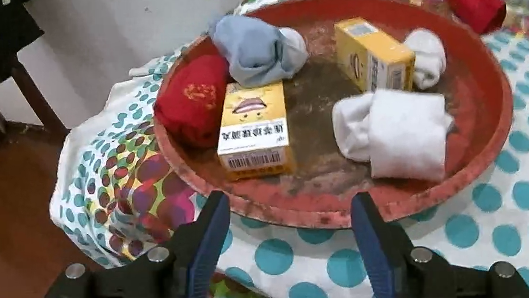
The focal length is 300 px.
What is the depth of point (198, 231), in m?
0.088
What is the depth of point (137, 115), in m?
0.533
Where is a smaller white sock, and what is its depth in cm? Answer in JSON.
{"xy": [429, 55], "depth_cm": 25.6}
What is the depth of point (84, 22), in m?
0.721
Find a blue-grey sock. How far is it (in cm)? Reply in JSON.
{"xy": [256, 48], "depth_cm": 23.5}
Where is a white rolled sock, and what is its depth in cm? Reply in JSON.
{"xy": [395, 134], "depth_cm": 17.3}
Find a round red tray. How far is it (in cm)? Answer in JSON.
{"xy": [492, 94], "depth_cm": 21.4}
